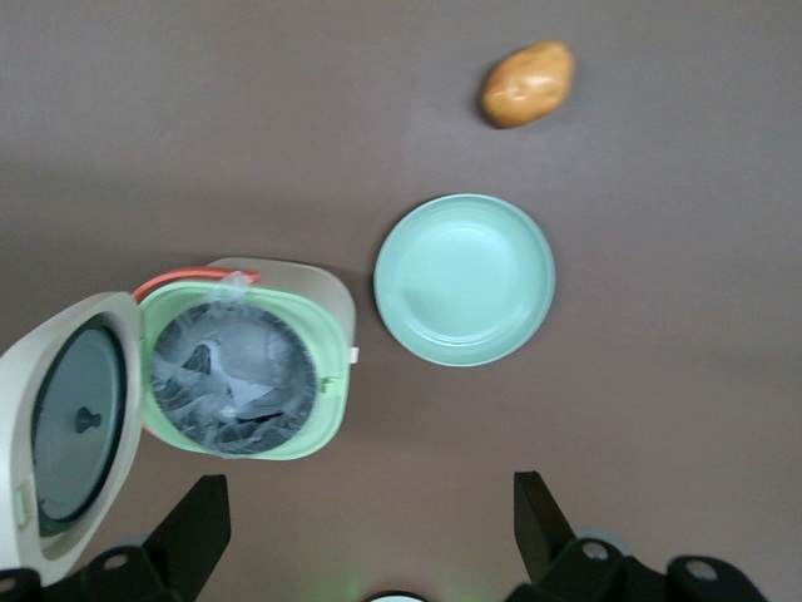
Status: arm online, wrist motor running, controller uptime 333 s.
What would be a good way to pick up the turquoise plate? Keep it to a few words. Grip the rim gently, keep it level
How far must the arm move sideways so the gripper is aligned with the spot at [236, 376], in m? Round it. That's 0.14m left.
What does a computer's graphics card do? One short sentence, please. It processes and renders the images shown on the screen.
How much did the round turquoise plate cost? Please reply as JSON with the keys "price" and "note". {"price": null, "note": "The photo doesn't show what the plate cost, so I can't tell."}
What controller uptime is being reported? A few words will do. 333 s
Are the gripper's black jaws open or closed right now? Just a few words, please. Open, spread wide apart
